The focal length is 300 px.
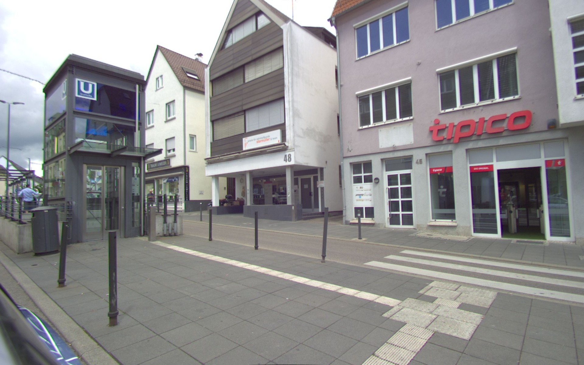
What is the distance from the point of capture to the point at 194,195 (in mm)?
23129

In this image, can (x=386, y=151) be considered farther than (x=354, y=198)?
No

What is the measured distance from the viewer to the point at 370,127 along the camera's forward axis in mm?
12805

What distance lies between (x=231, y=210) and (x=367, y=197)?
1063 centimetres

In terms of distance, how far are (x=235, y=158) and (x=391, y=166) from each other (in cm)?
928

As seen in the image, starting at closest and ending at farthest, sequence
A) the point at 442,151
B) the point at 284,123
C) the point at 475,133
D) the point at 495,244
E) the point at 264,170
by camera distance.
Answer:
1. the point at 495,244
2. the point at 475,133
3. the point at 442,151
4. the point at 284,123
5. the point at 264,170

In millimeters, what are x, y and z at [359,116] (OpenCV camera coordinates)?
(3155, -2797, 13317)

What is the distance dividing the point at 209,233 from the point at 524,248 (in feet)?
31.8

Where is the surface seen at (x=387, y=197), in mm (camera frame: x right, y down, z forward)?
(4098, 642, 12503)

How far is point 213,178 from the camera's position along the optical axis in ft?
67.1

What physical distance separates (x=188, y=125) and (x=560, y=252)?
21966 millimetres

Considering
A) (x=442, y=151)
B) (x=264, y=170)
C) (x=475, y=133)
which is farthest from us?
(x=264, y=170)

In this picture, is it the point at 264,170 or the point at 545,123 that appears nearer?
the point at 545,123

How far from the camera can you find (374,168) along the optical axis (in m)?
12.7

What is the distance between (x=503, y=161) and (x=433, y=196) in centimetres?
252

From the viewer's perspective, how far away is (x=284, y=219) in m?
15.8

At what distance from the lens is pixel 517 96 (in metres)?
9.63

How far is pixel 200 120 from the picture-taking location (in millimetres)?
23988

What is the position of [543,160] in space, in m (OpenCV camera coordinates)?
(7.82, -0.62, 9.27)

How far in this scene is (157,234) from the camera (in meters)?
9.31

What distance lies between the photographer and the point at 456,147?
35.1 ft

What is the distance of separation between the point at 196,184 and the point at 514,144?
19.8 m

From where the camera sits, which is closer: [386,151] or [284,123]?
[386,151]
